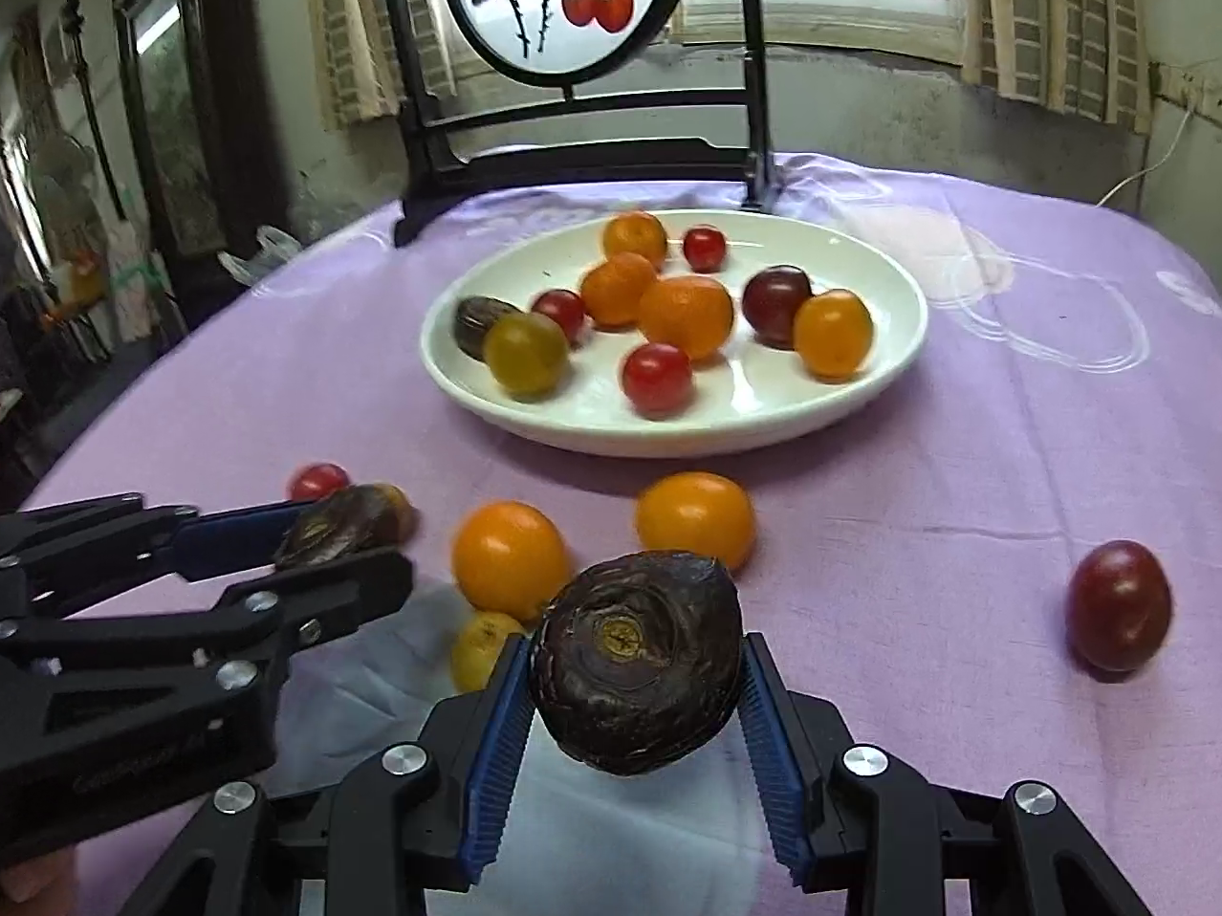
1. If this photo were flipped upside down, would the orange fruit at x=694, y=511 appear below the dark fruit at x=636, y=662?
yes
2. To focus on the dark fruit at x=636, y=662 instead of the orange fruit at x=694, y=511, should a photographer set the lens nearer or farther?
nearer
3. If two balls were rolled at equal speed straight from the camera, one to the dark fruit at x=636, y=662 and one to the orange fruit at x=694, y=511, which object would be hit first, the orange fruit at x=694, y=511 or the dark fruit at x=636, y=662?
the dark fruit
